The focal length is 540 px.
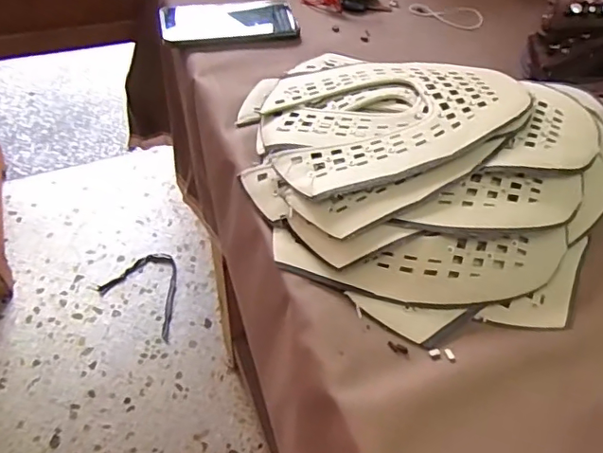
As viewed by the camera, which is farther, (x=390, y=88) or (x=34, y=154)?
(x=34, y=154)

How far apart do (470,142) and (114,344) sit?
0.91m

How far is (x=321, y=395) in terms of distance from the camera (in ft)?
1.30

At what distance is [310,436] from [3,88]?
4.855 feet

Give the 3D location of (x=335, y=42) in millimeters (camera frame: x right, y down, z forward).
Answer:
(42, -228, 653)

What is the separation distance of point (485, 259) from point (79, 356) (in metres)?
0.94

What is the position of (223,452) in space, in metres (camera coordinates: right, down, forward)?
(-0.143, 0.418, 1.022)

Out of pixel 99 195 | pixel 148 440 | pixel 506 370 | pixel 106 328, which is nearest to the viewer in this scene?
pixel 506 370

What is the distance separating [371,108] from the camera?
0.53 metres

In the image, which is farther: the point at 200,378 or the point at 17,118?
the point at 17,118

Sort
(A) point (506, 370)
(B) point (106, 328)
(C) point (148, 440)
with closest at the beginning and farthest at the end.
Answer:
(A) point (506, 370), (C) point (148, 440), (B) point (106, 328)

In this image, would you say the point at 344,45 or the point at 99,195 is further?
the point at 99,195

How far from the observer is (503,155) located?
18.08 inches

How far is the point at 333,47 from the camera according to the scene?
0.65m

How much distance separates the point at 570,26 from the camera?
0.56 m

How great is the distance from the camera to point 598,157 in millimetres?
480

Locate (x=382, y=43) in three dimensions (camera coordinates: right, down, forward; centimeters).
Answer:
(10.2, -23.0, 65.8)

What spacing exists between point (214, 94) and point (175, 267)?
2.431 ft

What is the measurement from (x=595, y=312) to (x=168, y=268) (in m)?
0.98

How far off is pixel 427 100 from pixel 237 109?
7.87 inches

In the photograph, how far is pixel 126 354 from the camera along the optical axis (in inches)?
44.12

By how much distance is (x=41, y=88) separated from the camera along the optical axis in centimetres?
153.9

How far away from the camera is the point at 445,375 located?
394 mm
